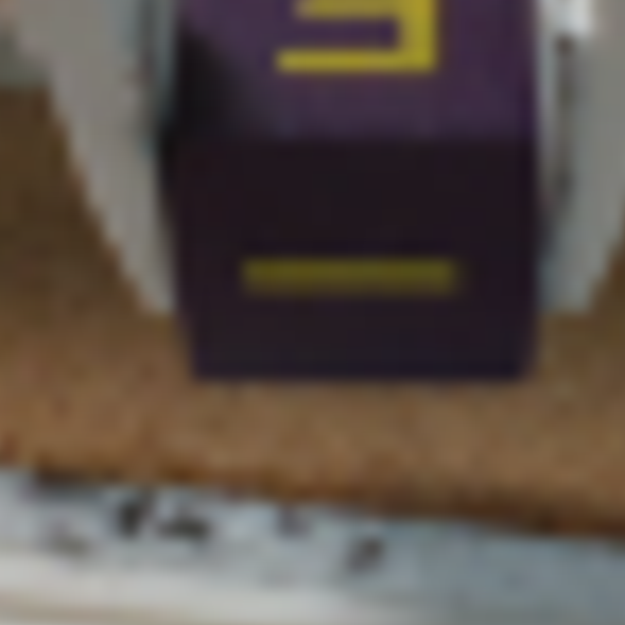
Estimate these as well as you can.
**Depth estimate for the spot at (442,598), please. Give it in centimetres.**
21.5

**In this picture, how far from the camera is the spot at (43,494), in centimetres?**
21.9

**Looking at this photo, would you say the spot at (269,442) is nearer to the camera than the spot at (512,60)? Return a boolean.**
false

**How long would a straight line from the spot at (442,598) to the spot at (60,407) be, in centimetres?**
5.6

